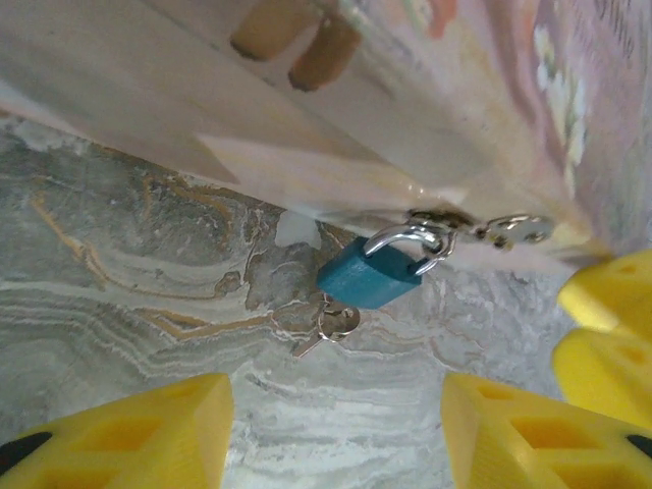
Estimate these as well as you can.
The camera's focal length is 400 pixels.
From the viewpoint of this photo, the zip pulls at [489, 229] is 3.8 in away.
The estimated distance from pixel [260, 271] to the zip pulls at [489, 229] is 2.9 in.
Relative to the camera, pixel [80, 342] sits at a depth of 3.8 in.
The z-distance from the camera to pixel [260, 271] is 5.3 in.
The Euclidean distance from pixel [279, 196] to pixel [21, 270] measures 2.6 in.
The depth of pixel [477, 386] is 3.2 in.
